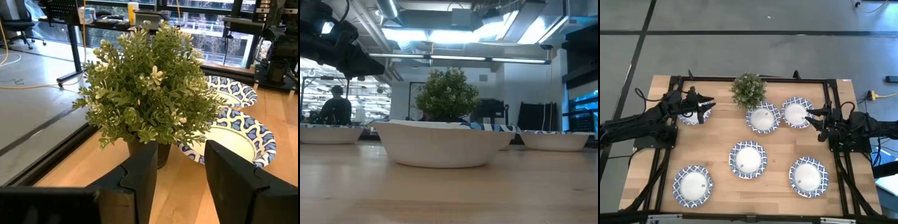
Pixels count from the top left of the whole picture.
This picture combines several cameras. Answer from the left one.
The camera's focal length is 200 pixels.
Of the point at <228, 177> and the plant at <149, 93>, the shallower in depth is the point at <228, 177>.
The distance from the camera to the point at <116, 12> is 2.62 meters.
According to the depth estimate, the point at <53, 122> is 1.90 meters from the camera.
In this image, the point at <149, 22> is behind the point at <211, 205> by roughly 1.63 meters.
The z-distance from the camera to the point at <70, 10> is 2.14 meters.
